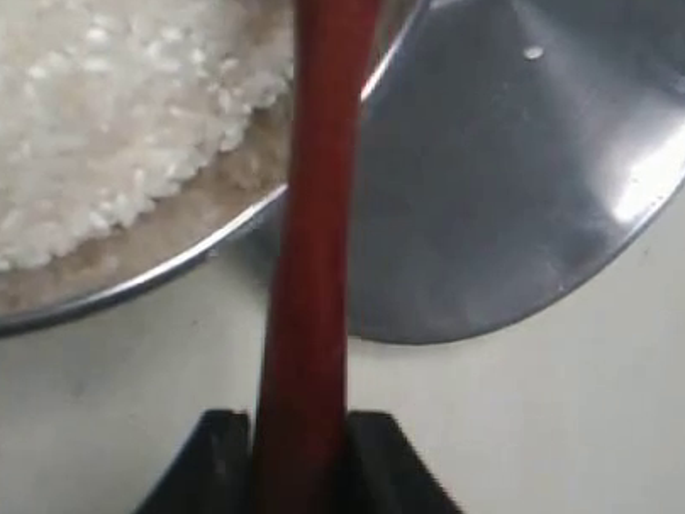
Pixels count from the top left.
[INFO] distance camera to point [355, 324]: 0.226 m
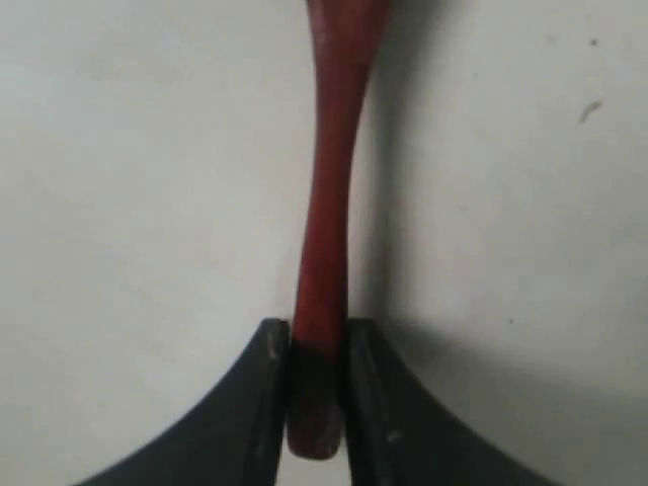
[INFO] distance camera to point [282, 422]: 0.100 m
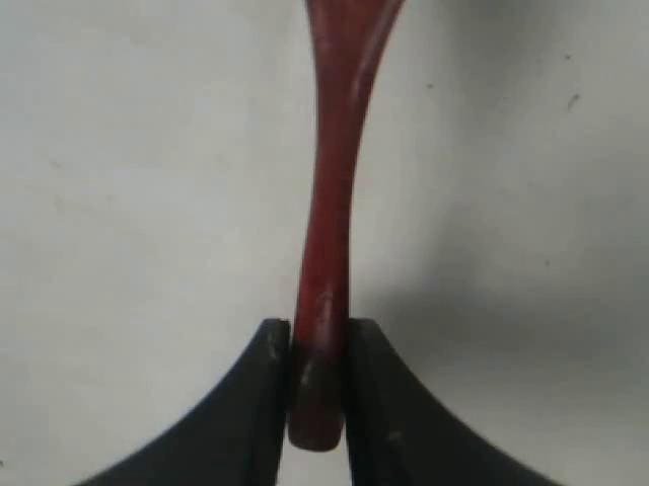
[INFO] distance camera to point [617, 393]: 0.202 m
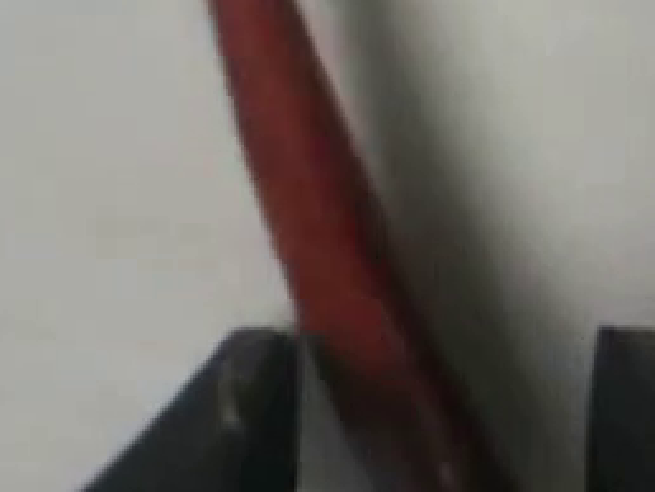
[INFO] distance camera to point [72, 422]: 0.134 m
